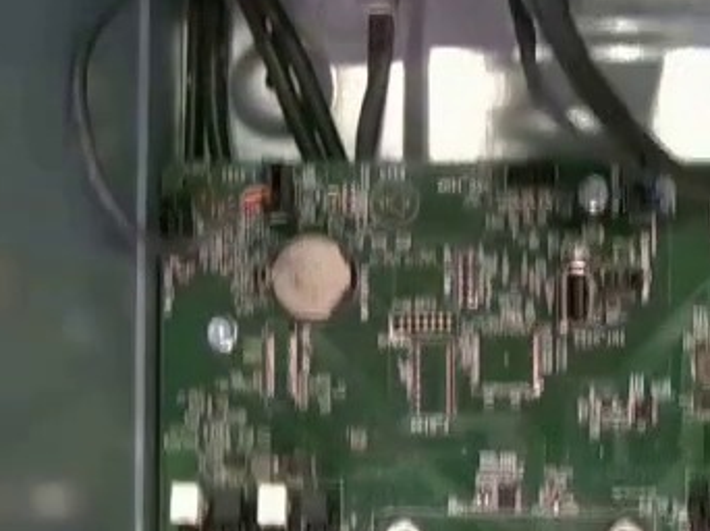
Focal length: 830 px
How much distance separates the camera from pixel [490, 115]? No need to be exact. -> 225 mm
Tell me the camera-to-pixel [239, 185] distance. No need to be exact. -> 218 mm
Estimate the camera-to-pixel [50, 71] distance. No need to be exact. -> 173 mm
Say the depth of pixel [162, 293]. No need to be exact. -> 218 mm
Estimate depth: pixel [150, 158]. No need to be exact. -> 216 mm
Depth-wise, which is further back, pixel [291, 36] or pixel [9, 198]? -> Pixel [291, 36]
